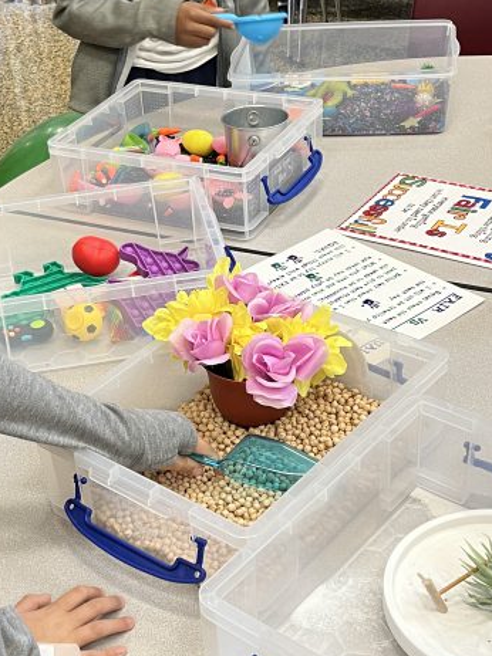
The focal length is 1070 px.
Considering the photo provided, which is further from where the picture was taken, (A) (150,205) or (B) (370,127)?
(B) (370,127)

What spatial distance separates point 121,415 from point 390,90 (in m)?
1.11

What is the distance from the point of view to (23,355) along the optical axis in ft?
4.76

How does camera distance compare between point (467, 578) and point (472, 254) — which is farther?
point (472, 254)

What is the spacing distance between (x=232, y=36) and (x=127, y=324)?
3.49 ft

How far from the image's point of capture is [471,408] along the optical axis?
132cm

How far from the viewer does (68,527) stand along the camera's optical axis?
1.18 meters

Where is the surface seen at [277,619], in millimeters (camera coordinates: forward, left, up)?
(1042, -31, -286)

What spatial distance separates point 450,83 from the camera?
6.85 ft

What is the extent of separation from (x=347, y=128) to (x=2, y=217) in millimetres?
708

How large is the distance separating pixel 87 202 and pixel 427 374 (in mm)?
801

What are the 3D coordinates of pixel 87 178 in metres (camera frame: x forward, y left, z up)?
(1.85, 0.27, 0.26)

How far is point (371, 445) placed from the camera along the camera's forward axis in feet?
3.67

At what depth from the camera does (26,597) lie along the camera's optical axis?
106cm

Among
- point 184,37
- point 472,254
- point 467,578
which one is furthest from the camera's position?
point 184,37

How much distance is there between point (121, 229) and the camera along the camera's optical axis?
179cm

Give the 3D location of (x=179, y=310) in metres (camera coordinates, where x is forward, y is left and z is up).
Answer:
(1.24, 0.08, 0.02)

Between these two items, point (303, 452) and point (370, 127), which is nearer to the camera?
point (303, 452)

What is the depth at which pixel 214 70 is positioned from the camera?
2435 mm

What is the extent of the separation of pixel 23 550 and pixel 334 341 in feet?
1.37

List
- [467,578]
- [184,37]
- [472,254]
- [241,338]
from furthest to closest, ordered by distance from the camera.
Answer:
[184,37], [472,254], [241,338], [467,578]

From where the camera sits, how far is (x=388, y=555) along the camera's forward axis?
111cm

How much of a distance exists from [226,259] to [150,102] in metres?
0.77
